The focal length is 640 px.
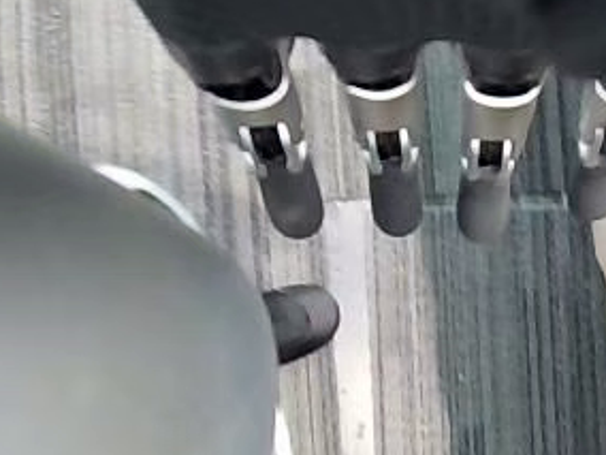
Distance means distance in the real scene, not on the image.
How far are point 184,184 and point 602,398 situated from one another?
0.436m

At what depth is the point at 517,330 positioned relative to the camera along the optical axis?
58.0cm

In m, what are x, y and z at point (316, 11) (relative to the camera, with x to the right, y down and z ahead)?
(0.002, -0.028, 0.089)

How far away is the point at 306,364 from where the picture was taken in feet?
1.932

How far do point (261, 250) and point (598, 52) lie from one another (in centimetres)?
54.8

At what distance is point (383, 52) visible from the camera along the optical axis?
126 mm

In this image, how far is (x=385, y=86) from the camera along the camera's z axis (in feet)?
0.464

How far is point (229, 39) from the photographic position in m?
0.102

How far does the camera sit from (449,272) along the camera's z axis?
59.1 centimetres

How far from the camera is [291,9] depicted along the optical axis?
0.090 metres

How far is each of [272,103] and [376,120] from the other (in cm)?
2.8

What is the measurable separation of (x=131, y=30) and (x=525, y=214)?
1.298 feet

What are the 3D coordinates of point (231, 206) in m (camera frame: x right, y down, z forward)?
(-0.061, -0.018, 0.611)

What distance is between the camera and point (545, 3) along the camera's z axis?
68 mm

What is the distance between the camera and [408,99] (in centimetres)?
14.6

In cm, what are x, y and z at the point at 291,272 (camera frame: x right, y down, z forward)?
(-0.9, 4.1, 60.3)

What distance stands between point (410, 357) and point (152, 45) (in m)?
0.365
